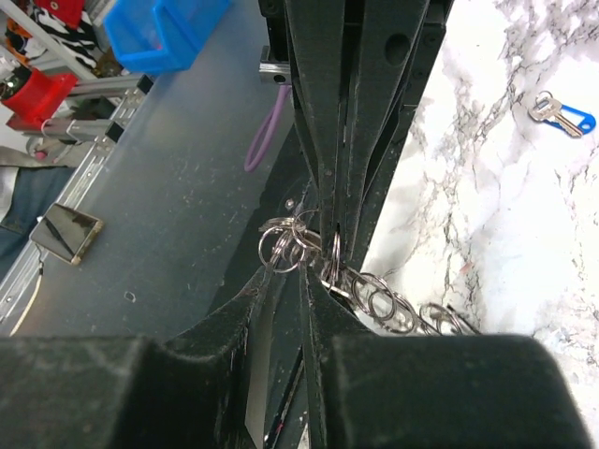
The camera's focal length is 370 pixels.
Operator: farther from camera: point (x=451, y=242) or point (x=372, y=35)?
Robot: point (x=451, y=242)
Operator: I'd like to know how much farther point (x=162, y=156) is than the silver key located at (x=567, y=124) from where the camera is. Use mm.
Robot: 263 mm
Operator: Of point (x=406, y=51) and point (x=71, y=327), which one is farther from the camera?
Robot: point (x=71, y=327)
